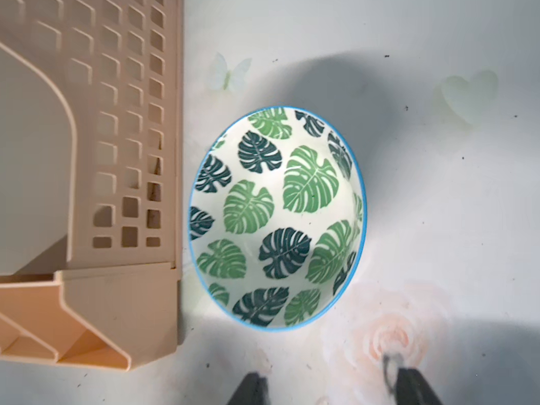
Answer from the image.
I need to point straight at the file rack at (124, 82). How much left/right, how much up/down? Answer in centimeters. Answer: left by 15.5 centimetres / up by 3.7 centimetres
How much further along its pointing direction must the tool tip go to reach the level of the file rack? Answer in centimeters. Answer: 20.6 centimetres
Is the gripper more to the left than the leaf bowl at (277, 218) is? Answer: nope
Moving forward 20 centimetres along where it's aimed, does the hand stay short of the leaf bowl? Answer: nope
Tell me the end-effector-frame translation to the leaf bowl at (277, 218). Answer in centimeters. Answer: left by 3.6 centimetres / down by 4.8 centimetres / forward by 16.1 centimetres
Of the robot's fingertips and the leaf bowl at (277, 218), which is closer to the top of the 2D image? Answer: the leaf bowl at (277, 218)
